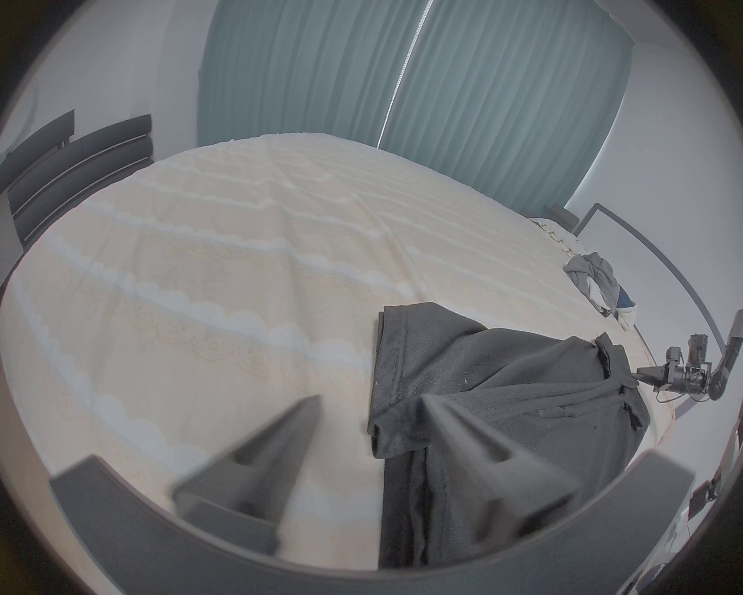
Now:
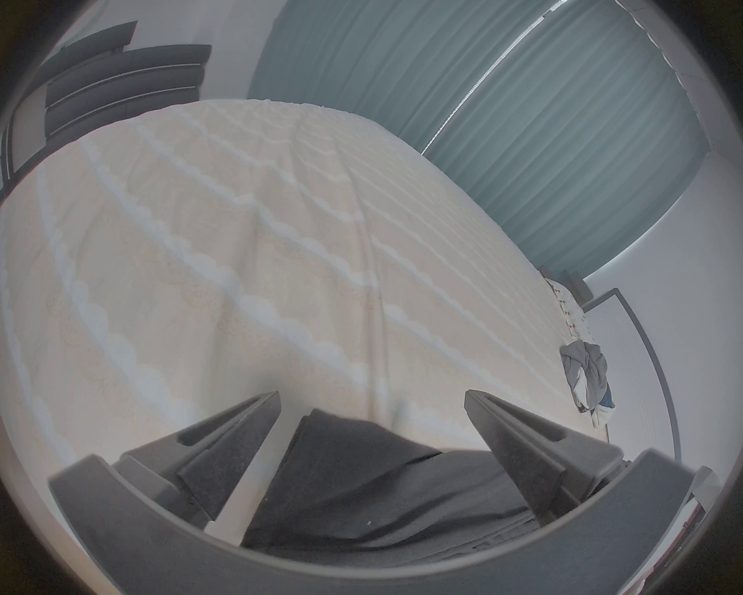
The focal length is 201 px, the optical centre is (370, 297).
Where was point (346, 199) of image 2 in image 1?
[339, 189]
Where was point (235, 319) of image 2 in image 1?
[302, 268]
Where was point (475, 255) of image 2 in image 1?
[455, 209]
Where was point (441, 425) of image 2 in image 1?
[482, 316]
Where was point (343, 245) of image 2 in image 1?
[353, 216]
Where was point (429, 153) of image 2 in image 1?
[383, 145]
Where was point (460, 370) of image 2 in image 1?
[478, 281]
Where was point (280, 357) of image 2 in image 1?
[345, 283]
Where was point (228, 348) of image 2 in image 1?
[305, 284]
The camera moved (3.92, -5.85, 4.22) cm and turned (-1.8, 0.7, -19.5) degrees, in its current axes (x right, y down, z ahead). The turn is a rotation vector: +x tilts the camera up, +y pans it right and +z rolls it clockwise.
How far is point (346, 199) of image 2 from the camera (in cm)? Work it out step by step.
In image 1: (339, 189)
Lens distortion: too large to triangulate
Depth ≈ 24.3 cm
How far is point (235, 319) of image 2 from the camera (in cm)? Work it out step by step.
In image 1: (302, 268)
Lens distortion: too large to triangulate
Depth ≈ 10.9 cm
